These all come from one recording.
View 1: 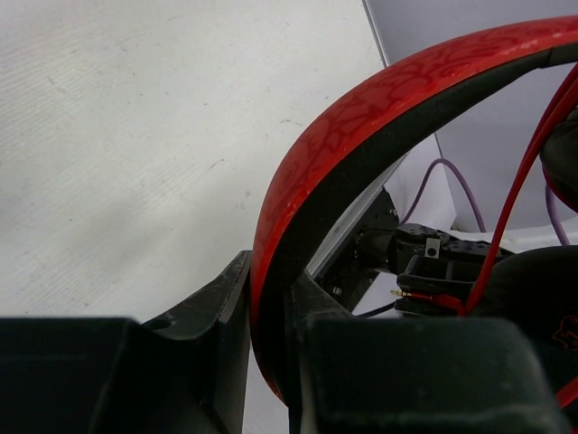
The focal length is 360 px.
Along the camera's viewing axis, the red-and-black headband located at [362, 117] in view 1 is 9cm out.
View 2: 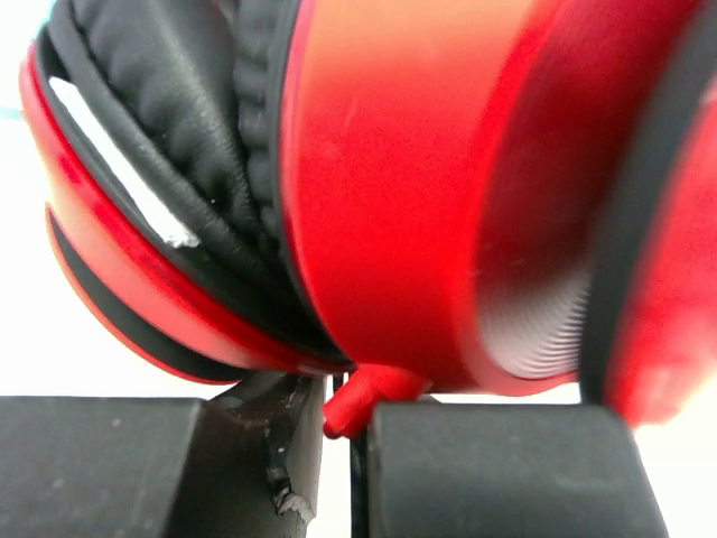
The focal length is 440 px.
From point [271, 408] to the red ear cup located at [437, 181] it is 4cm.
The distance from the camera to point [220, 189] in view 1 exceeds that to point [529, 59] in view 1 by 29cm.
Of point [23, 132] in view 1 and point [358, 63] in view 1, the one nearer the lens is point [23, 132] in view 1.
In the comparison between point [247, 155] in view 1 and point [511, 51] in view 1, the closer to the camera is point [511, 51] in view 1.
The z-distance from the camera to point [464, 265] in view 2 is 6cm.
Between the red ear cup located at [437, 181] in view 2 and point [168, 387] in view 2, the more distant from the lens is point [168, 387] in view 2.
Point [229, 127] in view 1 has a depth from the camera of 38cm.
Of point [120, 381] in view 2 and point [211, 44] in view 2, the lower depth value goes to point [211, 44] in view 2.
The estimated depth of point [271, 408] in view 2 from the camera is 7cm.
